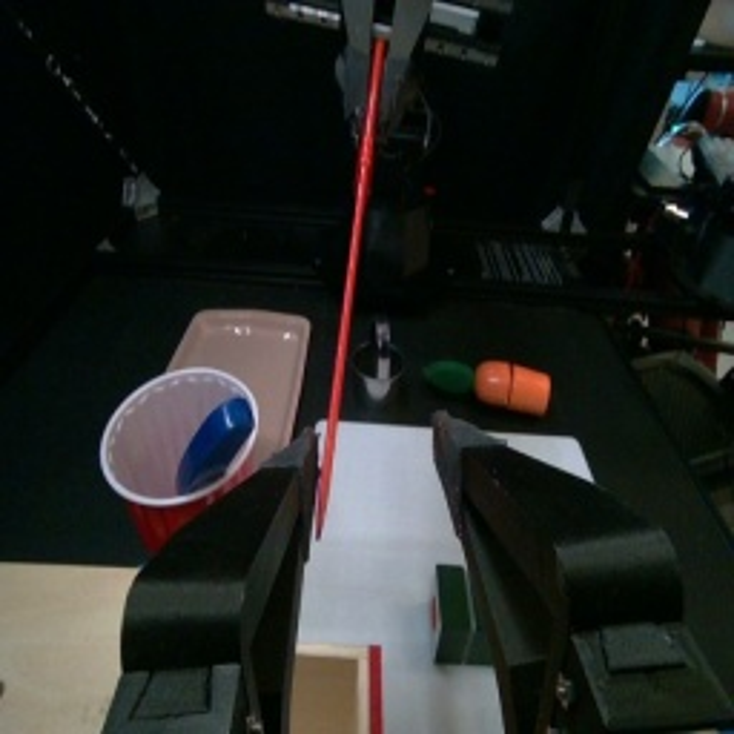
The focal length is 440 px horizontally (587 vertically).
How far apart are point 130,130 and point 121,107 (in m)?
0.033

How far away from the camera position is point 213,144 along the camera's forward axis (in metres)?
0.817

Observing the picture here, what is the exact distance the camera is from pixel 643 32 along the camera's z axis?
733 millimetres

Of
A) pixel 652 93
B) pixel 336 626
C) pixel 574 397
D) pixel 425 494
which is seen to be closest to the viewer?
pixel 336 626

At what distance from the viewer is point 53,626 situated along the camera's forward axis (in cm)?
22.0

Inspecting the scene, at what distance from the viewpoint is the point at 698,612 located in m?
0.386

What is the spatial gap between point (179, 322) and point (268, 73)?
1.248 feet

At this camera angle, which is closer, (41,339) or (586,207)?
(41,339)

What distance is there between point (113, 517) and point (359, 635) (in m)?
0.249

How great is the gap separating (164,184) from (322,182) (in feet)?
1.003

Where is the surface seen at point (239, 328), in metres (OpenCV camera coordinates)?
(-0.178, -0.048, 0.613)

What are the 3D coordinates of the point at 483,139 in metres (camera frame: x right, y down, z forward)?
(0.215, -0.329, 0.817)

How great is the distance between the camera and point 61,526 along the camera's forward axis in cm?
40.4

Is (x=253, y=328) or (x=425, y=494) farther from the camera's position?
(x=253, y=328)

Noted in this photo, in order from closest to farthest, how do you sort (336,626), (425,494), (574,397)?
(336,626)
(425,494)
(574,397)

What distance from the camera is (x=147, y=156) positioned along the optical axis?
82.4cm

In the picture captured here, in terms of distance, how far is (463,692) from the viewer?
0.317 m

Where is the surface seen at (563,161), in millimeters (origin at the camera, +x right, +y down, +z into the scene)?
(372, -303, 834)

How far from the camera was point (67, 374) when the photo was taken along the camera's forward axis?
1.770 ft

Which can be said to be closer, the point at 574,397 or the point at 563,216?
the point at 574,397

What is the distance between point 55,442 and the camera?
0.468m

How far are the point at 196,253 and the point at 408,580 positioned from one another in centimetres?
58.8

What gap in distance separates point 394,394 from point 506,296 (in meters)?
0.281
